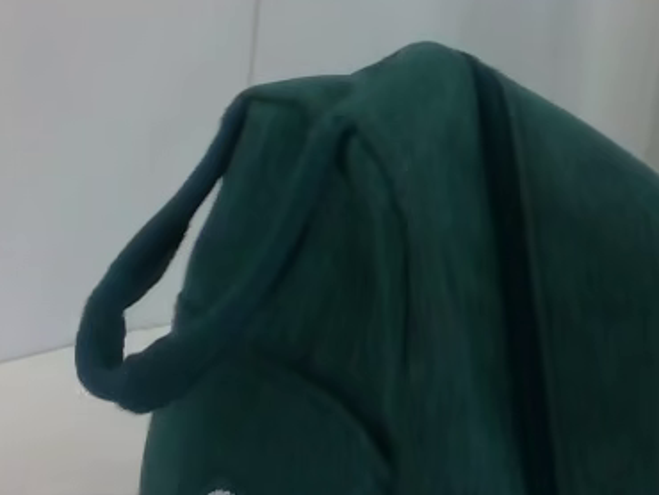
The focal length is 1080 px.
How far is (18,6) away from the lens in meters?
0.597

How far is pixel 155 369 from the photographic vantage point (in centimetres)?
35.4

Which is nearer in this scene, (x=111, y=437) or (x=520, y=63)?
(x=111, y=437)

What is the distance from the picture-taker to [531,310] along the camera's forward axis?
30.9 cm

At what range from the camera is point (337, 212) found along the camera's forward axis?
1.010 ft

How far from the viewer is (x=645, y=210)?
12.67 inches

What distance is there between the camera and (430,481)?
0.292m

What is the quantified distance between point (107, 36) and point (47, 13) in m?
0.047

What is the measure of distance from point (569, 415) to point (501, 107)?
9.2 cm

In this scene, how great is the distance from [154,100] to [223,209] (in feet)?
1.119

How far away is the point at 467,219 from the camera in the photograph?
1.002ft

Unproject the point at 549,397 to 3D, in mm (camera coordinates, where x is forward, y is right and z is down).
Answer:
(308, 63, 43)

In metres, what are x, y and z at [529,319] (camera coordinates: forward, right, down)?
(0.309, 0.058, 0.021)

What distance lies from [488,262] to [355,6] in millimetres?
589

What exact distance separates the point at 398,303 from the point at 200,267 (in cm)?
10.9

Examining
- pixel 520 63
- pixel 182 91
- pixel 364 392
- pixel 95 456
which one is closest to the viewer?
pixel 364 392

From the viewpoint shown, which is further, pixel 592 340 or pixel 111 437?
pixel 111 437

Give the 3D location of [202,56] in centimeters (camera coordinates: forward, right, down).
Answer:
(72.6, -8.2, -12.4)

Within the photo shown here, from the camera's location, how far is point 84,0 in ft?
2.077

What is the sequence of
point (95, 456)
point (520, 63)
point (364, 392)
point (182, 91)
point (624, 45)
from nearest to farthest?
point (364, 392)
point (95, 456)
point (182, 91)
point (520, 63)
point (624, 45)

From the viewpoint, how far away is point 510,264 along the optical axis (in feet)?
1.017

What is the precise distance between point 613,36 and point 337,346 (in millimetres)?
1146
